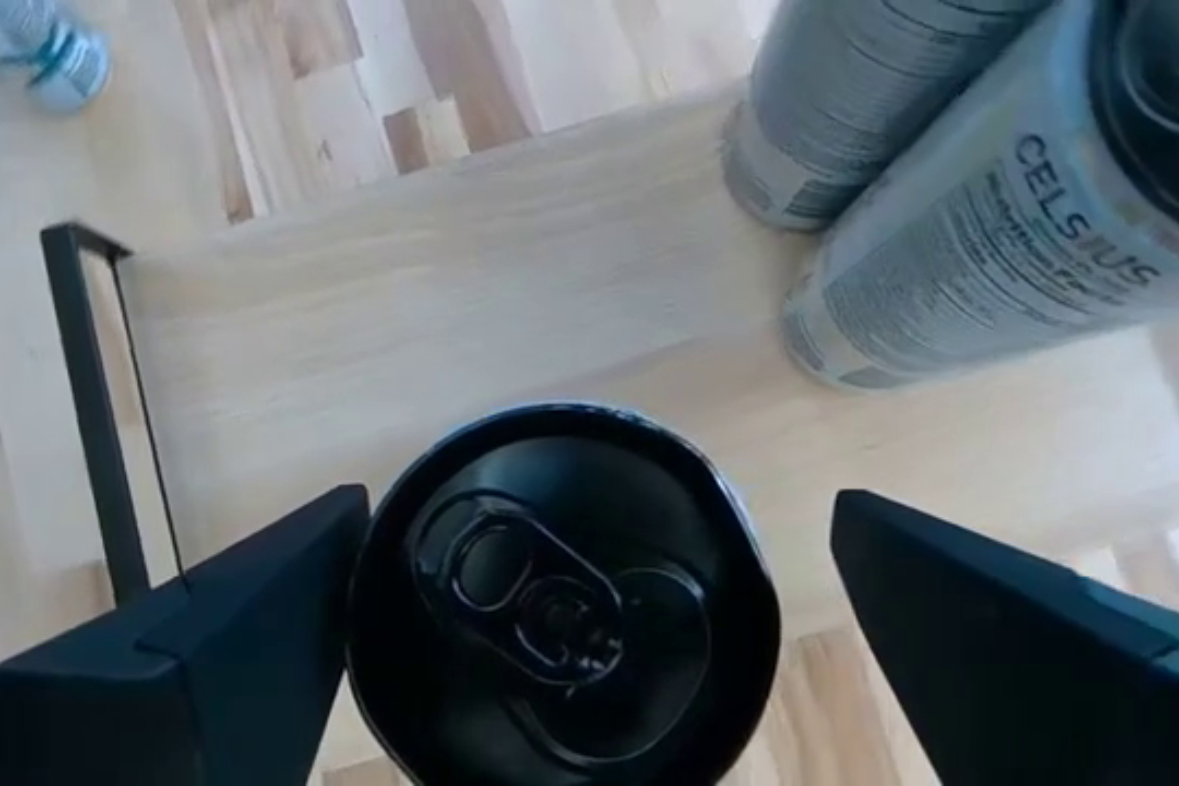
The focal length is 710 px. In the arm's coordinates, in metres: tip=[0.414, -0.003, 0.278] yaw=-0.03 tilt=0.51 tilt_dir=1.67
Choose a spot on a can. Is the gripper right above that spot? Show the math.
Can: at (568, 594)
Going straight down, the gripper lands at: (622, 512)
Offset right in the image ≈ -0.008 m
Offset up in the image ≈ -0.009 m
Image right, in the arm's axes = (cos(yaw), sin(yaw)) = (cos(-0.03), sin(-0.03)) = (1.000, -0.030)
Image up, in the arm's axes = (-sin(yaw), cos(yaw)) = (0.030, 1.000)
Move = offset right × image right + offset up × image up = -0.008 × (1.000, -0.030) + (-0.009) × (0.030, 1.000) = (-0.008, -0.009) m
Goal = tip + move = (0.414, -0.003) + (-0.008, -0.009) = (0.406, -0.012) m
Length of the move = √((-0.008)² + (-0.009)²) = 0.012 m
Lined up (within 0.02 m)? 0.012 < 0.02, so yes
